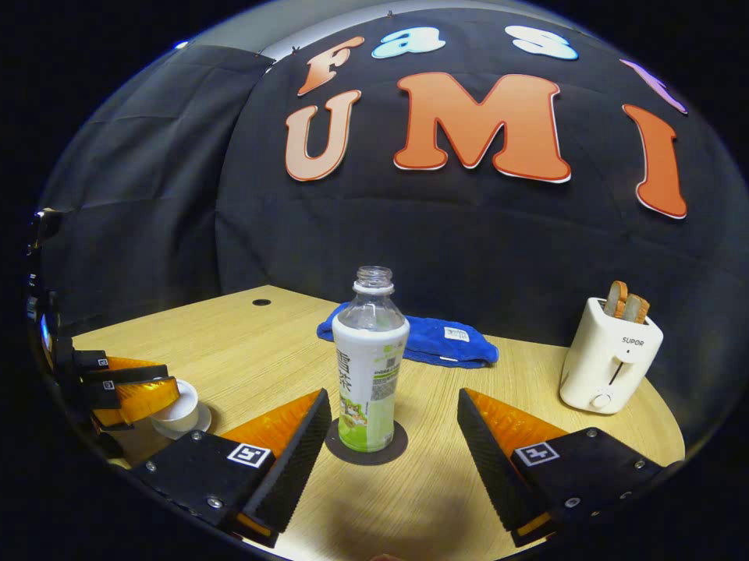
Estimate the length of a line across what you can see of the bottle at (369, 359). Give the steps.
Real size ≈ 5.0 cm
Edges: (337, 359), (402, 359)
Apparent size = 402 - 337 = 65 px
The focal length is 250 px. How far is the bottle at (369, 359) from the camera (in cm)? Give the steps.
Distance = focal length · real size / apparent size = 250 · 5.0 / 65 = 19.2 cm
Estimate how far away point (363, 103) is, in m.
0.541
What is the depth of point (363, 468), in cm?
20.8
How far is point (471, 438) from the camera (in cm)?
10.5
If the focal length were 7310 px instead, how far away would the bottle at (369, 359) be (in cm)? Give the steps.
Distance = focal length · real size / apparent size = 7310 · 5.0 / 65 = 562.3 cm
